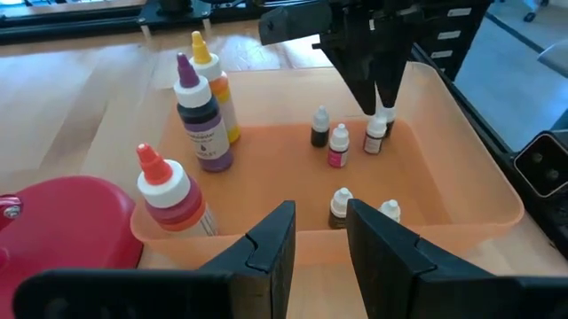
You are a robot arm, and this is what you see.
**Question:** By how much does the camera's distance to the point at (391, 109) exceed its distance to the point at (225, 279)?
**Answer:** About 252 mm

**Question:** how far away is the point at (334, 83) from the point at (166, 200)
**Answer:** About 214 mm

**Question:** From the camera, how far is the point at (166, 200)?
**Answer:** About 165 mm

**Question:** What is the true 3D distance from the point at (225, 279) to the point at (101, 32)?
**Answer:** About 632 mm

**Question:** Give an estimate of the distance between the point at (468, 234) and the point at (391, 109).
**Answer:** About 144 mm

**Question:** am i right that the point at (334, 83) is further from camera than the point at (243, 23)
Reply YES or NO.
**Answer:** NO

**Question:** Does the point at (101, 32) appear closer to the camera than the point at (468, 234) in this picture? Reply YES or NO.
**Answer:** NO

